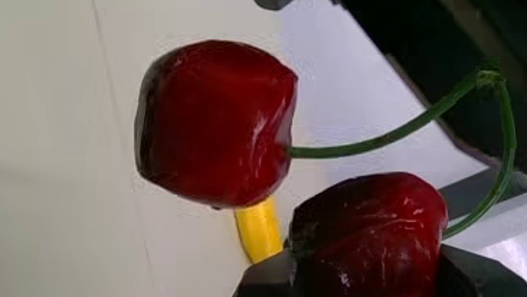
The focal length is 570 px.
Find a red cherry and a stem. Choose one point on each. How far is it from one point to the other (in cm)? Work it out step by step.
Red cherry: pixel (218, 101), depth ≈ 9.4 cm
Stem: pixel (509, 127), depth ≈ 10.0 cm
Difference in the image plane ≈ 5.0 cm
Depth difference = 10.0 - 9.4 = 0.6 cm
Distance = sqrt(difference in the image plane^2 + depth difference^2) = sqrt(5.0^2 + 0.6^2) = 5.0 cm
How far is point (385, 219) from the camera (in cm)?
9.4
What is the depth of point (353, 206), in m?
0.10
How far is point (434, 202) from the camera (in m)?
0.10
